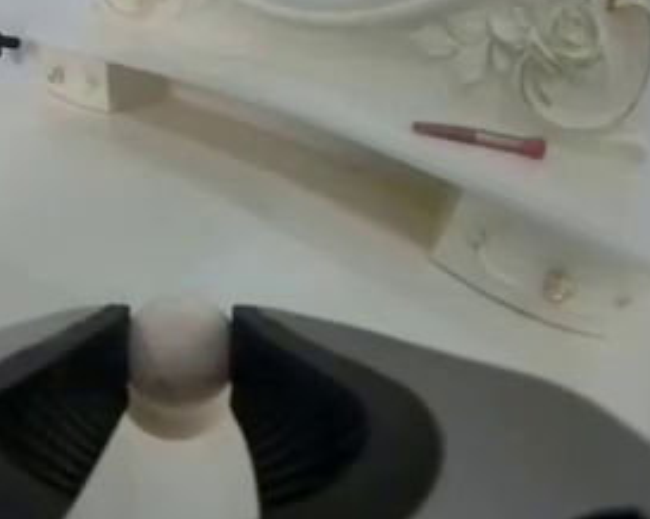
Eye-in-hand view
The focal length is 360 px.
Tell me the distance between the camera and the beige egg-shaped makeup sponge @ <184, 384>. Use inches. Return JSON. Answer: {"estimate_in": 4.5}
What is the Euclidean distance between the red lipstick @ <479, 139> and the beige egg-shaped makeup sponge @ <184, 384> (inches)? Return JSON. Answer: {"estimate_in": 10.5}
Quick sanity check: the red lipstick @ <479, 139> more than 30in out from the camera? Return JSON. Answer: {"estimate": false}
Taking 7in as the threshold, is pixel <165, 72> beyond it from the camera? Return JSON. Answer: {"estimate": true}
What is the distance between the camera and pixel <10, 274> (inches)? Return JSON. Answer: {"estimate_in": 7.6}
